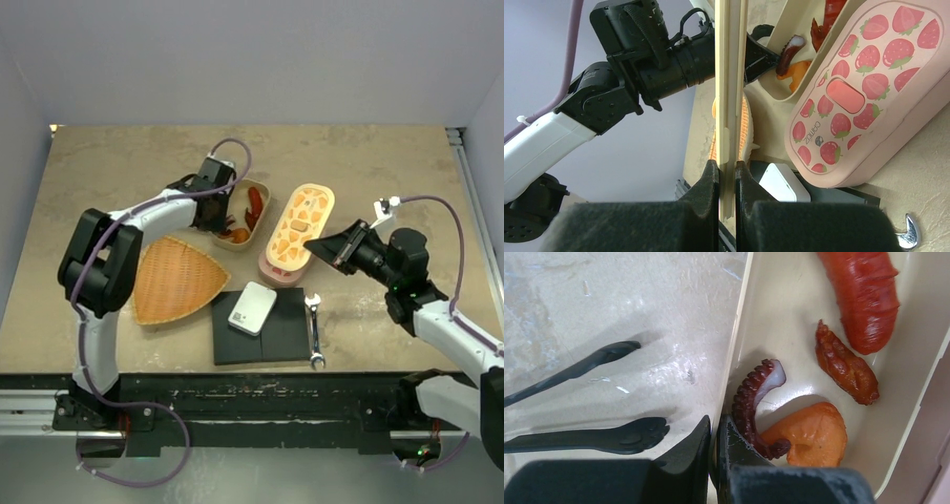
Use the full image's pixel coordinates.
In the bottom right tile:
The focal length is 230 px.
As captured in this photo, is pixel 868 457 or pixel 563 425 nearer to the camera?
pixel 868 457

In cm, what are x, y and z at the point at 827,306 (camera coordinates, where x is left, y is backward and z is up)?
(-6.3, -14.0, 4.5)

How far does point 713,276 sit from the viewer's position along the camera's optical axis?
0.478 feet

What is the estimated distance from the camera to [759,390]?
5.30 inches

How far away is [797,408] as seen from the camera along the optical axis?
154 mm

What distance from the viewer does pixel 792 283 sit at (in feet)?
0.452

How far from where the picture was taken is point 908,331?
0.134m

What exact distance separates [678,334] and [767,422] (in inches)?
3.39

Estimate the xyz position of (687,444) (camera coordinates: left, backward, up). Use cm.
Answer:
(1.7, -9.5, -2.8)

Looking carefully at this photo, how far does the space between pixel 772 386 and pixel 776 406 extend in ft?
0.073

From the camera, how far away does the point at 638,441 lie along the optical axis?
16.4 centimetres

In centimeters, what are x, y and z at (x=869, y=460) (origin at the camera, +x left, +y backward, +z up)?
(-9.4, -14.7, -5.4)

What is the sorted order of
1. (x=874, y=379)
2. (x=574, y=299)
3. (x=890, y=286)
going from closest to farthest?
(x=890, y=286) < (x=874, y=379) < (x=574, y=299)

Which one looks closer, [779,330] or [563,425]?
[779,330]

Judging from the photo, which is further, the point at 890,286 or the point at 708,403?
the point at 708,403

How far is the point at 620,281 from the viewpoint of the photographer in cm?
15.1

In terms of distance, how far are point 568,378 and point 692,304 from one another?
0.359ft

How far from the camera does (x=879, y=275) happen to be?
110 mm

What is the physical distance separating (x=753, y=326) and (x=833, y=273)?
5.3 centimetres

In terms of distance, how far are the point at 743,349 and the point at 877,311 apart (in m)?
0.076

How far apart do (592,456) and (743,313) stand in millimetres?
164

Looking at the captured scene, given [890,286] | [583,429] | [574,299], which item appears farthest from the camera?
[583,429]

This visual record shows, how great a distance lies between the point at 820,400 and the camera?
0.154m
